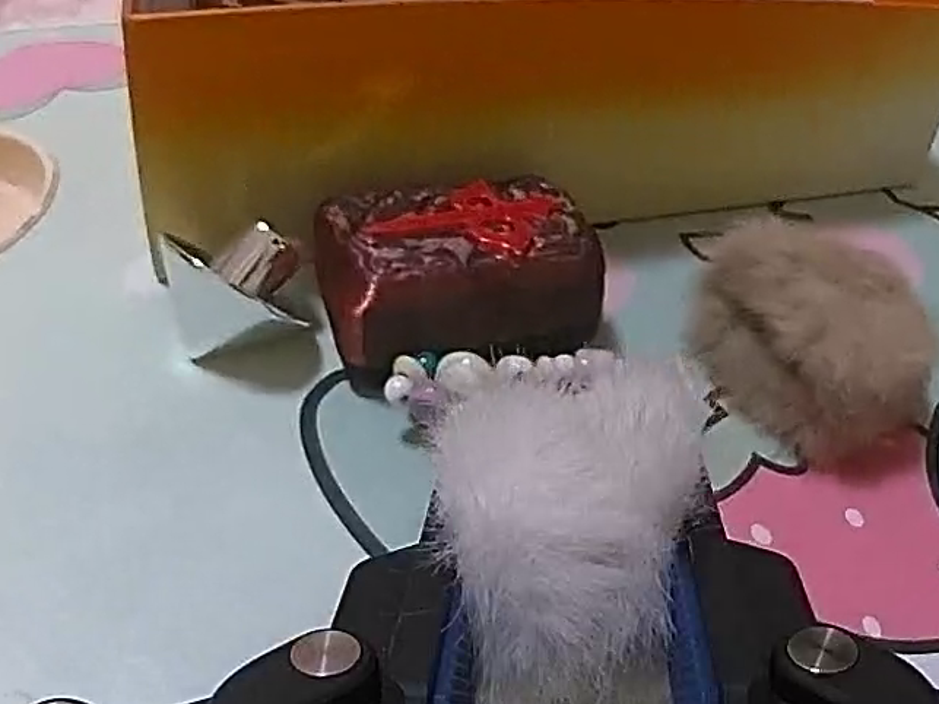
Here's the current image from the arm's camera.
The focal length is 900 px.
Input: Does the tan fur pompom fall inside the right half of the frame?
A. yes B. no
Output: A
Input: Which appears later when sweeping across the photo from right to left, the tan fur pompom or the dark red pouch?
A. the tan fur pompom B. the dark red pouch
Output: B
